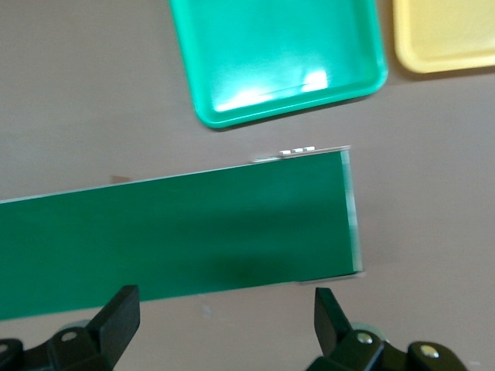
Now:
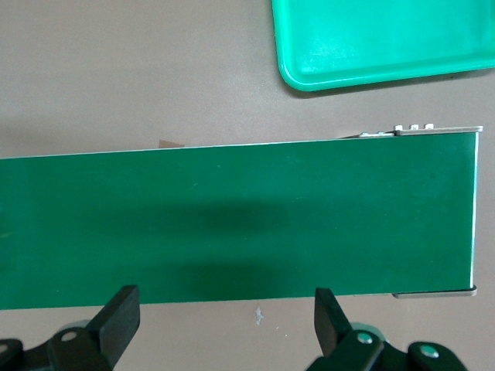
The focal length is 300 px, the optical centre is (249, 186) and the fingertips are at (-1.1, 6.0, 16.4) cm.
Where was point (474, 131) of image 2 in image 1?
[344, 149]
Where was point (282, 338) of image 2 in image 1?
[228, 327]
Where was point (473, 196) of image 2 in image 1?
[349, 199]
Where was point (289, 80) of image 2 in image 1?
[204, 121]
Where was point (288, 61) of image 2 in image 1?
[201, 105]
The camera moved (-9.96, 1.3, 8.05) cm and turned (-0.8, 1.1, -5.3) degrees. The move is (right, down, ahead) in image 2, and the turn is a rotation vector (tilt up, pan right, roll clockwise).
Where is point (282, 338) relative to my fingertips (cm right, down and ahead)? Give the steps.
Match in image 1: (228, 327)
Lens distortion: small
Corrected for the turn = (228, 327) rotated by (0.8, -1.1, 5.3) degrees = (210, 319)
Shift in x = 210 - 282 = -72 px
Pixels from centre = 210 - 249 = -39 px
Depth = (focal length * move right - pixels from centre * move ahead) / shift = (300 * (-9.96) - (-39) * 8.05) / (-72) = (-2988 - (-313.95)) / (-72) = -2674.05 / (-72) = 37.1 cm
Right of the camera = (x - centre x) * depth / focal length = (282 - 249) * 37.1 / 300 = 4.1 cm
Down from the camera = (y - centre y) * depth / focal length = (338 - 186) * 37.1 / 300 = 18.8 cm
Offset = (right, down, depth) - fingertips = (4.1, 18.8, 37.1) - (-1.1, 6.0, 16.4) = (5.2, 12.8, 20.7) cm
Would closing now pinch that exact spot? no
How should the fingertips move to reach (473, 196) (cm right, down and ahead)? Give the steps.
Match in image 1: (349, 199)
Lens distortion: small
Corrected for the turn = (349, 199) rotated by (0.8, -1.1, 5.3) degrees = (341, 204)
Shift in x = 341 - 473 = -132 px
Pixels from centre = 341 - 249 = 92 px
Depth = (focal length * move right - pixels from centre * move ahead) / shift = (300 * (-9.96) - 92 * 8.05) / (-132) = (-2988 - 740.6) / (-132) = -3728.6 / (-132) = 28.2 cm
Right of the camera ~ 21.3 cm
Down from the camera ~ 1.0 cm
Offset = (right, down, depth) - fingertips = (21.3, 1.0, 28.2) - (-1.1, 6.0, 16.4) = (22.4, -5.0, 11.8) cm
Would closing now pinch that exact spot? no
